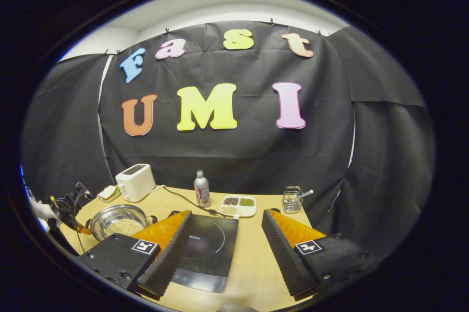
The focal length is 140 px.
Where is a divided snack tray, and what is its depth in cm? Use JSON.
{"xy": [238, 206], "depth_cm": 61.3}
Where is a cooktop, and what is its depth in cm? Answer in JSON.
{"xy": [208, 247], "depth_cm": 34.1}
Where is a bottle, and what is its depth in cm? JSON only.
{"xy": [201, 194], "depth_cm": 59.5}
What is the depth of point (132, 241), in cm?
6.2
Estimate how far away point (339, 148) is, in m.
0.645
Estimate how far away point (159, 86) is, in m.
0.712
